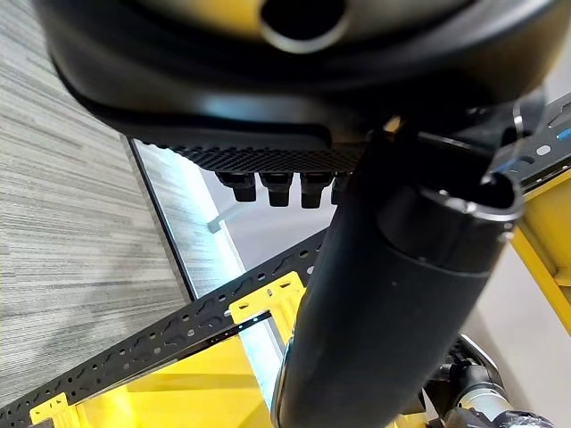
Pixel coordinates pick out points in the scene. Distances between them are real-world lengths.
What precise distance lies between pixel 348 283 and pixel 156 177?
1272mm

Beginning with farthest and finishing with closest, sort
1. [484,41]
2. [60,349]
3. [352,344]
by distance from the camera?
1. [60,349]
2. [352,344]
3. [484,41]

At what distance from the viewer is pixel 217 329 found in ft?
1.051

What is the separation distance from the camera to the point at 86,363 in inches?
13.73

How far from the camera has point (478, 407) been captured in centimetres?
25.1

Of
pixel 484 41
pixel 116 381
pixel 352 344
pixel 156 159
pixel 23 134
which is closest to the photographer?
pixel 484 41

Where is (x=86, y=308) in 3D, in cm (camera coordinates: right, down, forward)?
(-50.9, 20.1, 65.5)

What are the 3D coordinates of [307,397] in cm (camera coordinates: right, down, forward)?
(0.3, 5.0, 7.9)

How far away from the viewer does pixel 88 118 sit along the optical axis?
0.993 m

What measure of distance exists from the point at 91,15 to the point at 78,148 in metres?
1.102

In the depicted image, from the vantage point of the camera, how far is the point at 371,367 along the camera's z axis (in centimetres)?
6.4

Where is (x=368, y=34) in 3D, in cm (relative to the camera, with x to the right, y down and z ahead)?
(1.1, -2.9, 4.1)

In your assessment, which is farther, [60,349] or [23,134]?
[23,134]

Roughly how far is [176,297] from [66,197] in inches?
16.82

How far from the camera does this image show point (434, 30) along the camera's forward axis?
0.129 feet

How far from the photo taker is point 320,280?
6.8 centimetres

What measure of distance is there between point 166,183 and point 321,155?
128.5 centimetres

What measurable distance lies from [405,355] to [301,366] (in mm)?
30

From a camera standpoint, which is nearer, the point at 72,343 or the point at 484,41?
the point at 484,41

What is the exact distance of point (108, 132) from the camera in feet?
3.423

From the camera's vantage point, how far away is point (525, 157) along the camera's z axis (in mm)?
270

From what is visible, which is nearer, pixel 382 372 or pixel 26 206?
pixel 382 372
